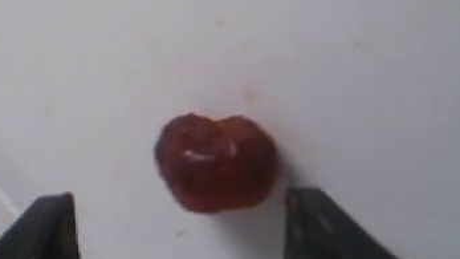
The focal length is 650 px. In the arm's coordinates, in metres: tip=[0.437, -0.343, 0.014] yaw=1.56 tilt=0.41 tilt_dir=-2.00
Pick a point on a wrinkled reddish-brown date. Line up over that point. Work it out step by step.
Wrinkled reddish-brown date: at (218, 165)
Going straight down, the gripper lands at: (198, 217)
Error right in the image ≈ 0.004 m
Error up in the image ≈ 0.012 m
Image right, in the arm's axes = (cos(yaw), sin(yaw)) = (cos(1.56), sin(1.56)) = (0.011, 1.000)
Image up, in the arm's axes = (-sin(yaw), cos(yaw)) = (-1.000, 0.011)
Move = error right * image right + error up * image up = 0.004 * (0.011, 1.000) + 0.012 * (-1.000, 0.011) = (-0.012, 0.004) m
Goal = tip + move = (0.437, -0.343) + (-0.012, 0.004) = (0.425, -0.339) m
Length of the move = sqrt((-0.012)^2 + 0.004^2) = 0.013 m
Already lined up (within 0.02 m)? 0.013 < 0.02, so yes
